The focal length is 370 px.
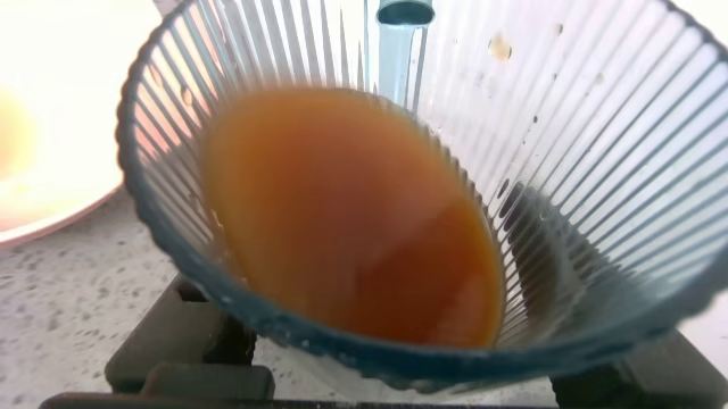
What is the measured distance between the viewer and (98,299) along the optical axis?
0.559 ft

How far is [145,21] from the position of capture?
15.6cm

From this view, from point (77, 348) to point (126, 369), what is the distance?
0.131 meters

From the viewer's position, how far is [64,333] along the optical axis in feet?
0.525

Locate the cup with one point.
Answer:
(592, 148)

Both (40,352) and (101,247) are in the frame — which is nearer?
(40,352)

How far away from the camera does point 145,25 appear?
157 millimetres

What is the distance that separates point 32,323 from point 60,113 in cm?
9.5

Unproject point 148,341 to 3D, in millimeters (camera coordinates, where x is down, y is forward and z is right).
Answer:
(25, 70, -41)

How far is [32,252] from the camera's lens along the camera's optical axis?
16.3cm

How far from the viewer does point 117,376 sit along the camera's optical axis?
65 mm

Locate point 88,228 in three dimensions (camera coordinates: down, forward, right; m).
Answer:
(0.010, 0.177, -0.132)

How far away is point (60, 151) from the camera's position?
0.167m

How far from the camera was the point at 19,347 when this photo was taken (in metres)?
0.151

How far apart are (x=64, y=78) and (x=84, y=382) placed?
138 millimetres

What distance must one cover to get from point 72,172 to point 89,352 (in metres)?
0.081
